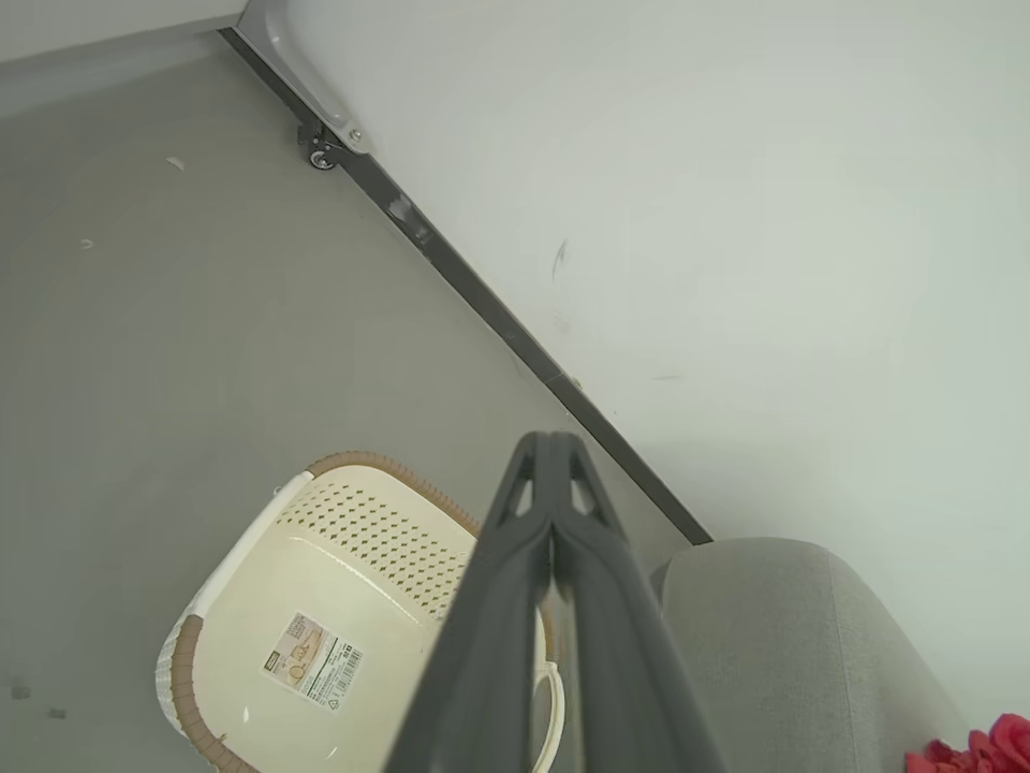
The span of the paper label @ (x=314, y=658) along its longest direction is 8.3 cm.
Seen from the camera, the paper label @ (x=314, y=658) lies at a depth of 48.5 cm.
